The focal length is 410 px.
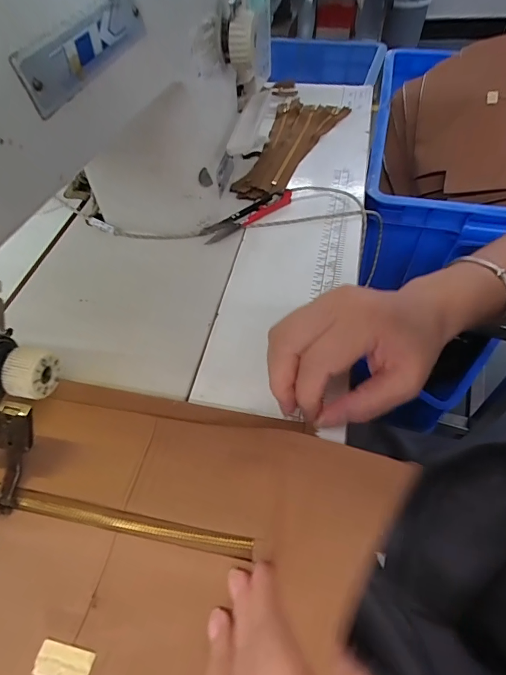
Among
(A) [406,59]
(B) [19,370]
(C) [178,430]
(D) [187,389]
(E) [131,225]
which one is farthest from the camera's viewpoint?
(A) [406,59]

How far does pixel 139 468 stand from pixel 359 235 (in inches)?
11.21

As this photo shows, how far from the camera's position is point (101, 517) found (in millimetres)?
239

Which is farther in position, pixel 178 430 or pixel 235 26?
pixel 235 26

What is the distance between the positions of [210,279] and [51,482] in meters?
0.20

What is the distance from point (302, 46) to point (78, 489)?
97.9 cm

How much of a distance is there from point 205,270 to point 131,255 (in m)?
0.07

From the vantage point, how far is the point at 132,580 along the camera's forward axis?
0.725 ft

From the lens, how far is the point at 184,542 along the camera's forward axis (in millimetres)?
231

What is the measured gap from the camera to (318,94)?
0.59 meters

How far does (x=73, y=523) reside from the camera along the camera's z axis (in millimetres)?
239

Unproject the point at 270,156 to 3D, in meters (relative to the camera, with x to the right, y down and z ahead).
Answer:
(0.020, -0.203, 0.455)

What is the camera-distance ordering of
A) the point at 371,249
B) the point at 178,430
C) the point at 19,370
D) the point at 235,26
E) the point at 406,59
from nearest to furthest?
the point at 19,370, the point at 178,430, the point at 235,26, the point at 371,249, the point at 406,59

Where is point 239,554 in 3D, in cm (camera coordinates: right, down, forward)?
(-0.7, 11.9, 22.3)

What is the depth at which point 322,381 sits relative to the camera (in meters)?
0.23

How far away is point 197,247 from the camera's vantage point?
0.39m

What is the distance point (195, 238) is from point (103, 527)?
26.0cm

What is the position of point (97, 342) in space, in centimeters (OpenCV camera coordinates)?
(-12.4, 0.4, 32.4)

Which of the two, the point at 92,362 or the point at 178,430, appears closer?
the point at 178,430

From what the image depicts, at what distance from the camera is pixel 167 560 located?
0.23 m

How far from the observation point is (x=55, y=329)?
33.2cm

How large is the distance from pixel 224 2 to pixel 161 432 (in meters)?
0.34

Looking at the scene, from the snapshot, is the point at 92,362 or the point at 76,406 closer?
the point at 76,406
